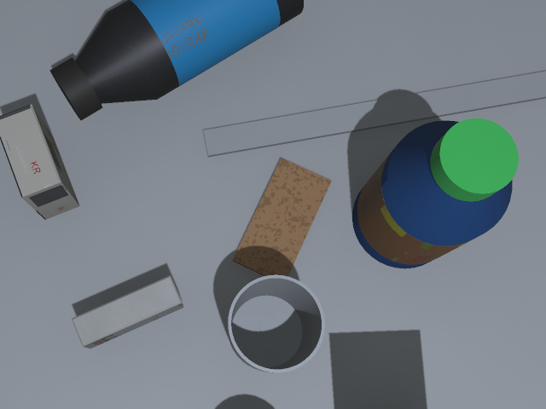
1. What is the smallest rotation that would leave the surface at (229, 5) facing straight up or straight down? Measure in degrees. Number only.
29
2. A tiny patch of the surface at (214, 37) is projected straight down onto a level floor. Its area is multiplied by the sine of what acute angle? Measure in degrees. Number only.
38
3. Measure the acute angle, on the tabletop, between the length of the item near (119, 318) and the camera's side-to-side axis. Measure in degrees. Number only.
25
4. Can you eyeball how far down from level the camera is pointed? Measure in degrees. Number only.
77
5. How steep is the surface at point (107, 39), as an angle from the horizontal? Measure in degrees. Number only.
30
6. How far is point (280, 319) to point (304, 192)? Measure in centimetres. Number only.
6.9
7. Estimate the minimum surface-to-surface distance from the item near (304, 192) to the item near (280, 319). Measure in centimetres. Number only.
0.6
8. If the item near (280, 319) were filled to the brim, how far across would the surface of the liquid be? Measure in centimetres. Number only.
3.9
